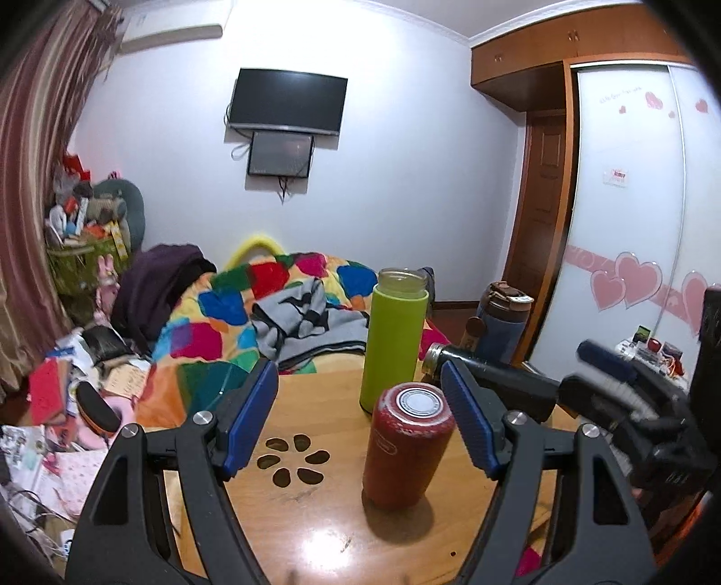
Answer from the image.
Q: What is the distance between the camera and the spot at column 342, row 434 in metres?
A: About 0.29 meters
Q: distance camera the spot at column 303, row 490
I need it in metres.
A: About 0.21 meters
Q: From where the camera is, is the spot at column 524, row 376 the more distant one compared to the spot at column 449, row 282?
A: No
Q: Say whether the spot at column 552, row 185 is located less than 4 meters from the camera that shot this.
A: Yes
